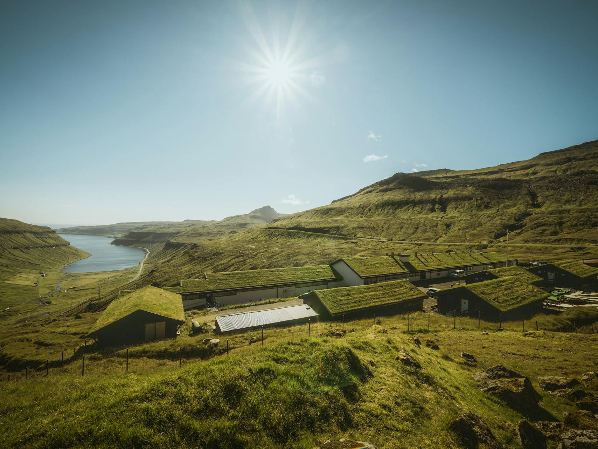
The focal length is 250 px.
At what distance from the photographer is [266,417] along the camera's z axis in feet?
32.7

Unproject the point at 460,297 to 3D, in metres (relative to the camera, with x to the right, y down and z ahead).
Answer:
(25.46, 11.69, 38.90)

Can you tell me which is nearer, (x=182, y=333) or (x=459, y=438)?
(x=459, y=438)

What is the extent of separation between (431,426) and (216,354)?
61.7 feet

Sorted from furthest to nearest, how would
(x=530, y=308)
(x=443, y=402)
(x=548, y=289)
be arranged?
(x=548, y=289)
(x=530, y=308)
(x=443, y=402)

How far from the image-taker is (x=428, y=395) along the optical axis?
44.9 ft

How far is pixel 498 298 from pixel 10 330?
108 metres

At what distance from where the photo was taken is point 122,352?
26004mm

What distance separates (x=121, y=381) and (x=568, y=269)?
256 feet

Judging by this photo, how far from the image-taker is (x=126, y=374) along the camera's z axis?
14.9 metres

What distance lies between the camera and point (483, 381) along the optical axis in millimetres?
17205

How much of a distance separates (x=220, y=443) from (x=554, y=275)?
74928 mm

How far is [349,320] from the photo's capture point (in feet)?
115

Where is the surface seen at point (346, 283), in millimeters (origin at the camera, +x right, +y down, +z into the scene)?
(10445, 13104, 53947)

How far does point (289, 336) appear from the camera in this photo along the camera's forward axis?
25689 millimetres

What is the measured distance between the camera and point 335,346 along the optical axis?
1508cm

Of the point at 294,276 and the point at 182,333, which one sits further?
the point at 294,276

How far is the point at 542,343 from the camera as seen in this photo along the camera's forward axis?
25.1m

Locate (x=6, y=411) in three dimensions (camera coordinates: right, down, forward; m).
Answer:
(-12.59, 8.12, 10.78)

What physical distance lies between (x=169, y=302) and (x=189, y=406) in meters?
33.9

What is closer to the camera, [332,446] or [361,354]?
[332,446]

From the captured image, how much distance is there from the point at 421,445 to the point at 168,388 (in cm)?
1081

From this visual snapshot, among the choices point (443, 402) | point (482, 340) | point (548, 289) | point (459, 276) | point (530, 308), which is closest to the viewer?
point (443, 402)
